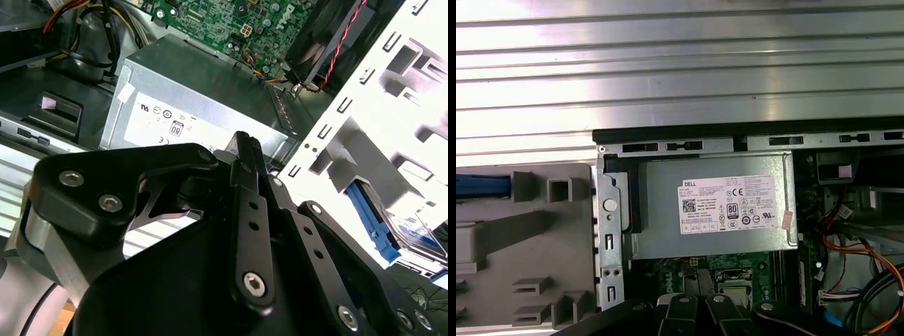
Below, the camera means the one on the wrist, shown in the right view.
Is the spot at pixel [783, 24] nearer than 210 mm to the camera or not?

nope

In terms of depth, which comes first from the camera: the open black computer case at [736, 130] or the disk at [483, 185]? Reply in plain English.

Between the disk at [483, 185] and the open black computer case at [736, 130], the nearer to the camera turns out to be the open black computer case.

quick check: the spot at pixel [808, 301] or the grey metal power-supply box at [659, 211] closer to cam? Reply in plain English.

In the comparison between the spot at pixel [808, 301] and the grey metal power-supply box at [659, 211], the closer to the camera is the grey metal power-supply box at [659, 211].

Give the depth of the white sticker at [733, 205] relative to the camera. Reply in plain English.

In camera coordinates, the white sticker at [733, 205] has a depth of 218 mm.

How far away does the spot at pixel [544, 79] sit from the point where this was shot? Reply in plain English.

The spot at pixel [544, 79] is at a depth of 377 mm.

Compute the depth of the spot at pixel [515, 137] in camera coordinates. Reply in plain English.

The picture puts the spot at pixel [515, 137] at a depth of 374 mm.

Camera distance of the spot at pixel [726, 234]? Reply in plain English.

The estimated depth of the spot at pixel [726, 234] from the camera is 218 mm.

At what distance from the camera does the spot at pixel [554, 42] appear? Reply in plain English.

In camera coordinates, the spot at pixel [554, 42] has a depth of 379 mm.

